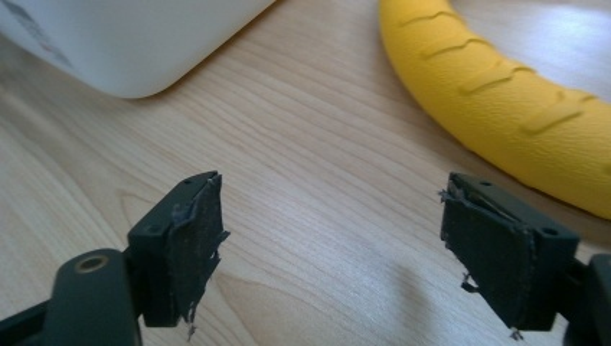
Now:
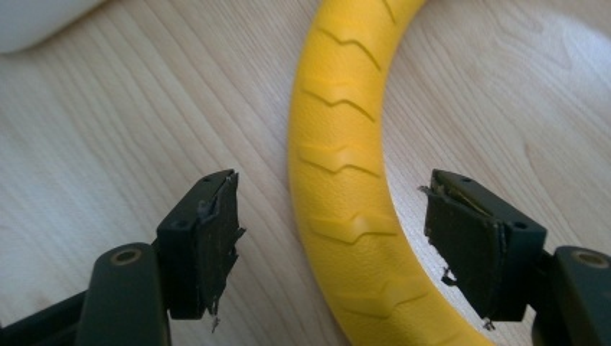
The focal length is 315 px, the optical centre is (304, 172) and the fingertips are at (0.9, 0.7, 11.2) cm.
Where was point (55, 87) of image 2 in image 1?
[186, 112]
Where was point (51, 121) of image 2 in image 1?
[189, 134]
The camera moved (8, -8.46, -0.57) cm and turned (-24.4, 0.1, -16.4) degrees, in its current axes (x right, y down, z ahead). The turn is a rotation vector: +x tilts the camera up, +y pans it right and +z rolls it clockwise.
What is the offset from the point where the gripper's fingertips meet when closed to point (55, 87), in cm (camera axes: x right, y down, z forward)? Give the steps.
Same point in image 1: (186, 112)
Lens distortion: small
With the camera's turn undone = (186, 112) rotated by (24.4, -0.1, 16.4) degrees = (207, -91)
Parallax in y = -91 - 87 = -178 px
Pixels from centre = -91 - 172 = -263 px
Depth = (focal length × move down - pixels from centre × move ahead) / parallax = (315 × (-8.46) - (-263) × (-0.57)) / (-178) = (-2664.9 - 149.91) / (-178) = -2814.81 / (-178) = 15.8 cm
Right of the camera ≈ -12.7 cm
Down from the camera ≈ -4.3 cm
Offset = (right, down, depth) - fingertips = (-12.7, -4.3, 15.8) - (0.9, 0.7, 11.2) = (-13.6, -5.0, 4.6) cm
If I closed now, would that point be between the fingertips? no
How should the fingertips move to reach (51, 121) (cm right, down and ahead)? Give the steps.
Same point in image 1: (189, 134)
Lens distortion: small
With the camera's turn undone = (189, 134) rotated by (24.4, -0.1, 16.4) degrees = (207, -58)
Parallax in y = -58 - 121 = -179 px
Pixels from centre = -58 - 172 = -230 px
Depth = (focal length × move down - pixels from centre × move ahead) / parallax = (315 × (-8.46) - (-230) × (-0.57)) / (-179) = (-2664.9 - 131.1) / (-179) = -2796 / (-179) = 15.6 cm
Right of the camera ≈ -12.7 cm
Down from the camera ≈ -2.6 cm
Offset = (right, down, depth) - fingertips = (-12.7, -2.6, 15.6) - (0.9, 0.7, 11.2) = (-13.6, -3.3, 4.4) cm
If I closed now, would that point be between the fingertips? no
